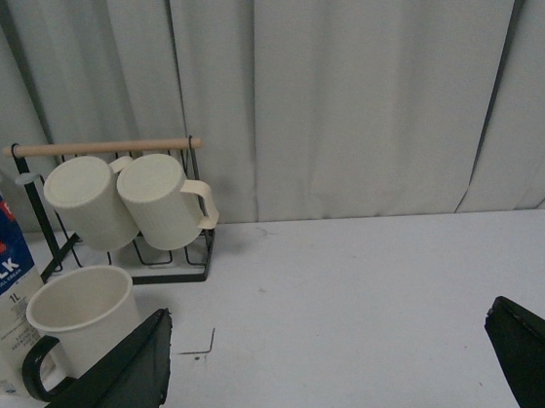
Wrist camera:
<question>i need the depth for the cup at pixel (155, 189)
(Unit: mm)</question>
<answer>about 425 millimetres</answer>
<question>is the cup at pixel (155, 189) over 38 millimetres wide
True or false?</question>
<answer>true</answer>
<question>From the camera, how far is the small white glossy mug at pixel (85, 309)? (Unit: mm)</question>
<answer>about 420 millimetres</answer>
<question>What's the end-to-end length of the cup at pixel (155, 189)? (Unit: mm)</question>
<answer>about 117 millimetres</answer>
